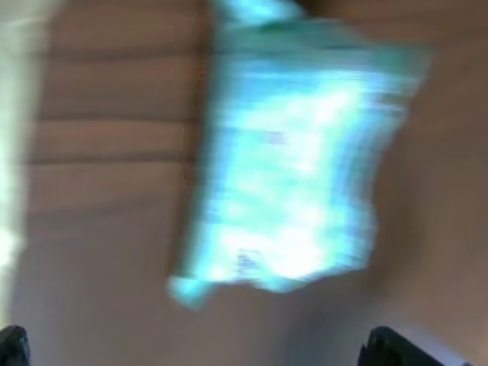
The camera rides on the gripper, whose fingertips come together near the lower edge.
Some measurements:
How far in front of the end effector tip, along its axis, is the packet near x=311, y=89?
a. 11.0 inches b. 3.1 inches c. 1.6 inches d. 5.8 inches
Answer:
b
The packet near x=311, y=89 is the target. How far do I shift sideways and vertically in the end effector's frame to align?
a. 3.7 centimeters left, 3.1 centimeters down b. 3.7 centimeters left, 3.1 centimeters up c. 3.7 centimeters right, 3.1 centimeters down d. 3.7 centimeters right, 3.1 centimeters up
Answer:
d
